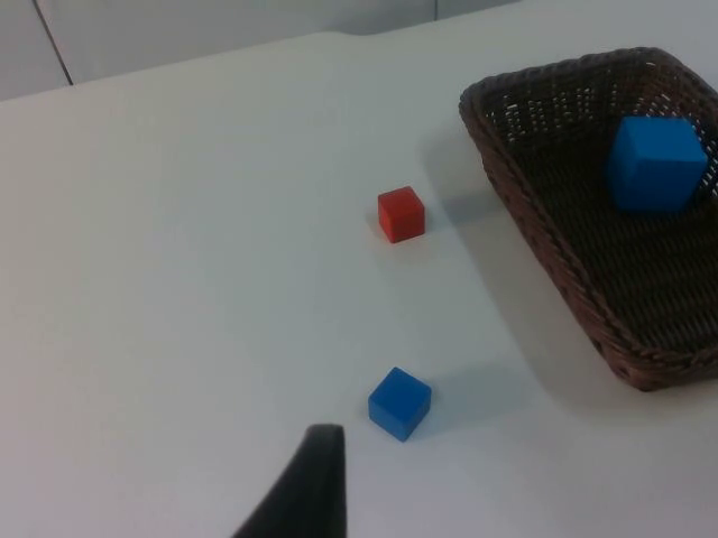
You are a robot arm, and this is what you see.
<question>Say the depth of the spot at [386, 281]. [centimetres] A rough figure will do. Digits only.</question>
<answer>52</answer>
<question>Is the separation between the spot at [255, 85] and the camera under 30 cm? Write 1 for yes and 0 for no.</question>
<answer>0</answer>
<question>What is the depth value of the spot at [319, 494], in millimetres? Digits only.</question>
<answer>121</answer>
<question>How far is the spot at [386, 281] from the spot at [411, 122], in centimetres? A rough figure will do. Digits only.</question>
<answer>19</answer>
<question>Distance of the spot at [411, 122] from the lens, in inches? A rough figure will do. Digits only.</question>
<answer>25</answer>
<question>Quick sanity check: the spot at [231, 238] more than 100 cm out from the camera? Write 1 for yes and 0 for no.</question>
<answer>0</answer>
